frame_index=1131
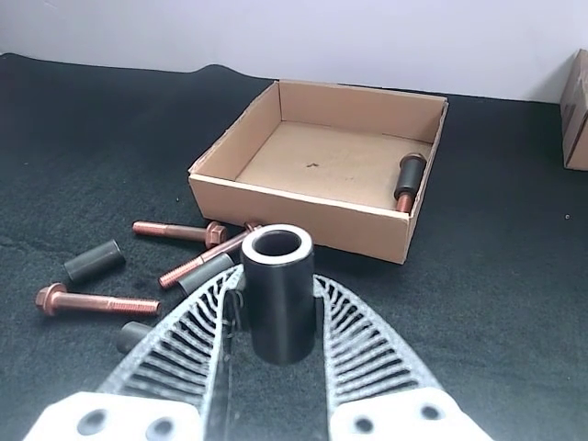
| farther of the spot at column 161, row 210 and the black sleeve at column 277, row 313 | The spot at column 161, row 210 |
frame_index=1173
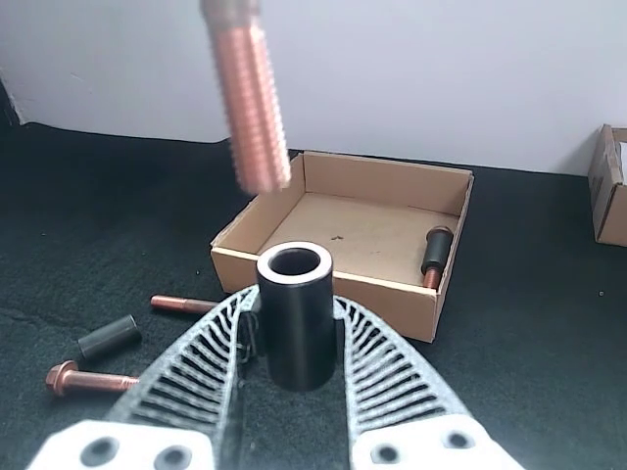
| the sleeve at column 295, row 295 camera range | 11.0 centimeters |
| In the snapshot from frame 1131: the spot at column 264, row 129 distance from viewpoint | 38.8 centimeters |
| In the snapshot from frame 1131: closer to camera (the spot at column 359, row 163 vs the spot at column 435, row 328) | The spot at column 435, row 328 |
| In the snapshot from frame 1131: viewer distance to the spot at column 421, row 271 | 27.1 centimeters |
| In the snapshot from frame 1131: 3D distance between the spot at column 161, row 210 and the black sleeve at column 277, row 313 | 24.6 centimeters |
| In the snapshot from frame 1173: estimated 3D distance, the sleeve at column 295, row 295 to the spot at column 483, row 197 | 34.9 centimeters |
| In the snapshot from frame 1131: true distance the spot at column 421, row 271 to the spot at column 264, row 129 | 20.2 centimeters |
